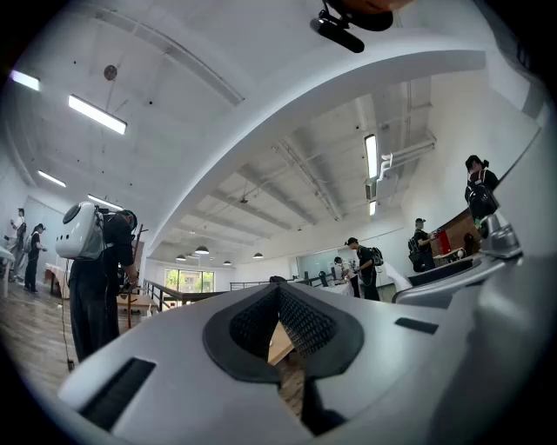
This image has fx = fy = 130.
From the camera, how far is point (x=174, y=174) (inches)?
Point (x=174, y=174) sits about 110.7 in away.
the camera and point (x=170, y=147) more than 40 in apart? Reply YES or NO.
YES
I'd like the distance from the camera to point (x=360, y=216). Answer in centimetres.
The depth is 547.6 cm.
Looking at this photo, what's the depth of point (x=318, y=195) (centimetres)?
Approximately 386.6 cm.
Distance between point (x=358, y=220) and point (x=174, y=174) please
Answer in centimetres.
Around 701.4 cm, point to point.
